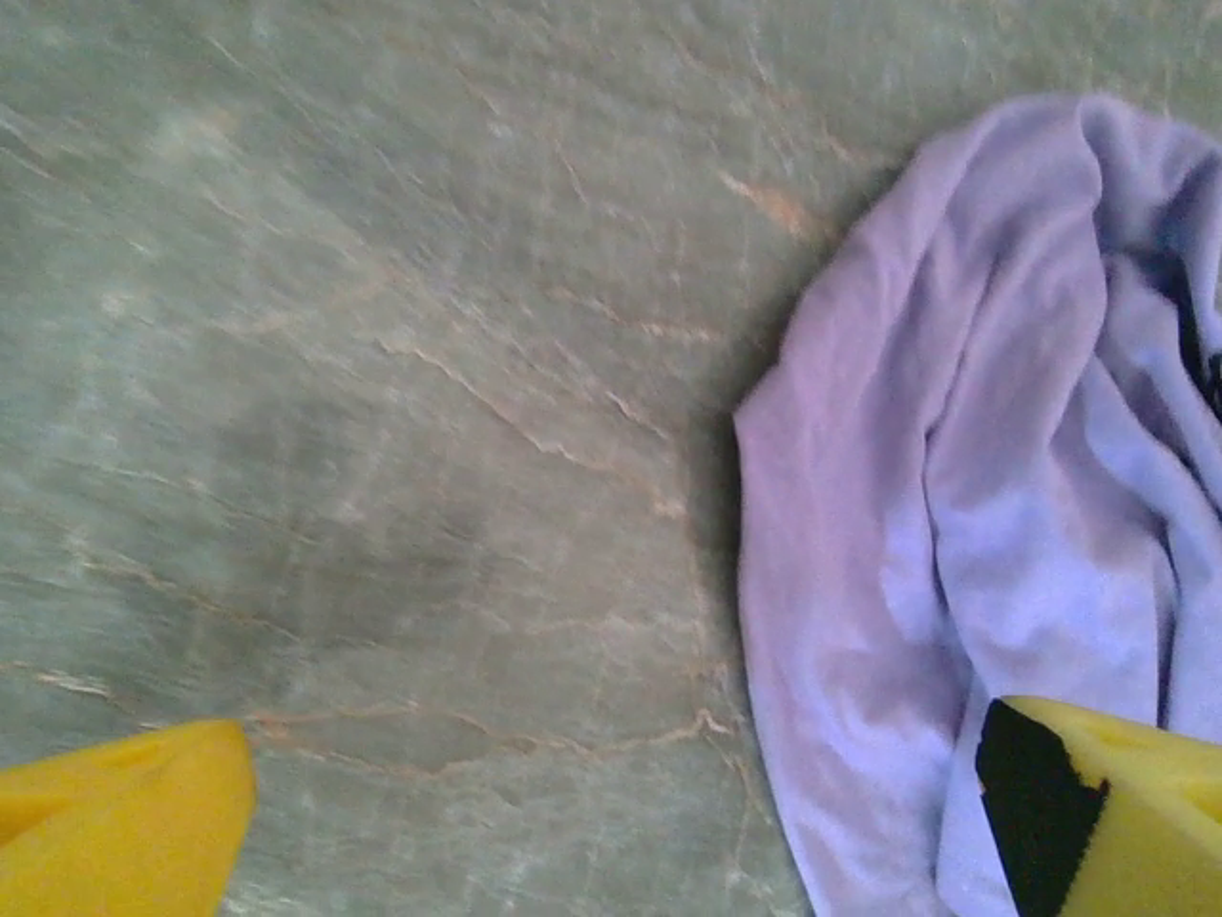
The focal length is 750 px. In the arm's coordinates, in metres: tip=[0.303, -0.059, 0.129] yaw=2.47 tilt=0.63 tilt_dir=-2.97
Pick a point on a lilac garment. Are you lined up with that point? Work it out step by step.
Lilac garment: at (982, 434)
Spot straight below the gripper: (424, 597)
Offset right in the image ~ 0.178 m
Offset up in the image ~ 0.042 m
Image right, in the arm's axes = (cos(yaw), sin(yaw)) = (cos(2.47), sin(2.47)) = (-0.783, 0.622)
Image up, in the arm's axes = (-sin(yaw), cos(yaw)) = (-0.622, -0.783)
Move = offset right * image right + offset up * image up = 0.178 * (-0.783, 0.622) + 0.042 * (-0.622, -0.783) = (-0.165, 0.078) m
Target = tip + move = (0.303, -0.059) + (-0.165, 0.078) = (0.138, 0.019) m
Distance to move = sqrt((-0.165)**2 + 0.078**2) = 0.183 m
Lined up (within 0.02 m)? 0.183 >= 0.02, so no
